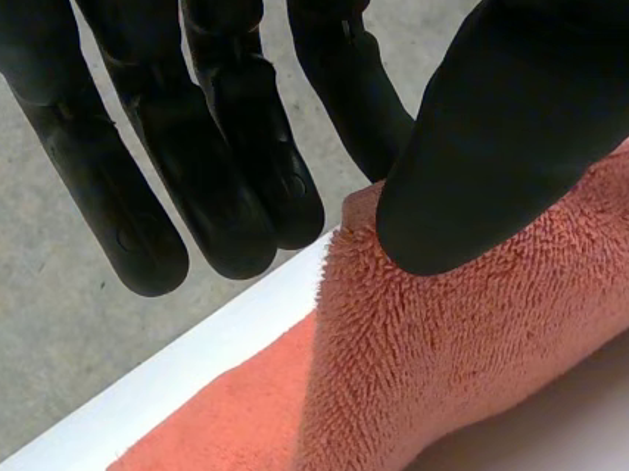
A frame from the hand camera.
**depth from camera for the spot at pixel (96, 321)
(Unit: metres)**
About 0.640 metres.

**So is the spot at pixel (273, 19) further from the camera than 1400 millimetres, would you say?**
Nope.

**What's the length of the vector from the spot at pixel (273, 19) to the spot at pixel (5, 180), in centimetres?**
About 35.6 centimetres.

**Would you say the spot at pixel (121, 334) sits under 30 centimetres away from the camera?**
Nope.

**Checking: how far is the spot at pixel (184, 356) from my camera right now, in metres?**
About 0.589 metres.

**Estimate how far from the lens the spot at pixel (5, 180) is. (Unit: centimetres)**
About 60.2 centimetres.

